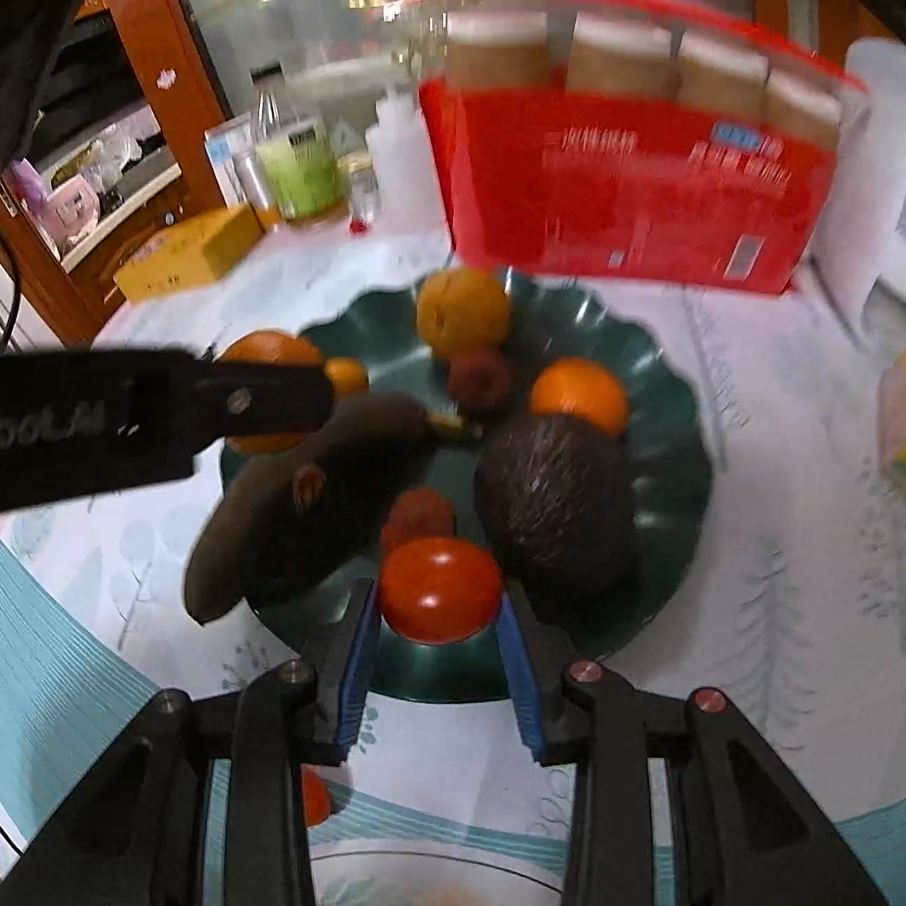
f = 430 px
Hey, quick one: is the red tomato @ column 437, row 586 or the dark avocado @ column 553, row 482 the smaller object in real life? The red tomato
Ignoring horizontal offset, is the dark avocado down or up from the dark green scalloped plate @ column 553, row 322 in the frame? Down
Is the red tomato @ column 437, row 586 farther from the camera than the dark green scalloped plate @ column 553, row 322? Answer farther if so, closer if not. Closer
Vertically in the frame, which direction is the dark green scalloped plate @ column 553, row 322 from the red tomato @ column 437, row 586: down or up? Up
